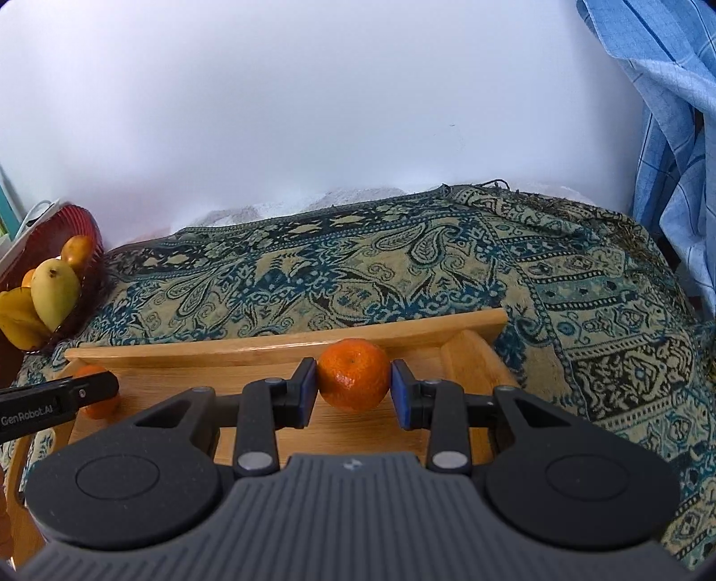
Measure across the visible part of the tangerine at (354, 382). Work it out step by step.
Physical span ≈ 3.2 cm
Edges: (354, 338), (354, 411)
Span in pixels = 411 - 338 = 73 px
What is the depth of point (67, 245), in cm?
31.2
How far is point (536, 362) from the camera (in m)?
0.19
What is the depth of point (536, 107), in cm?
34.9
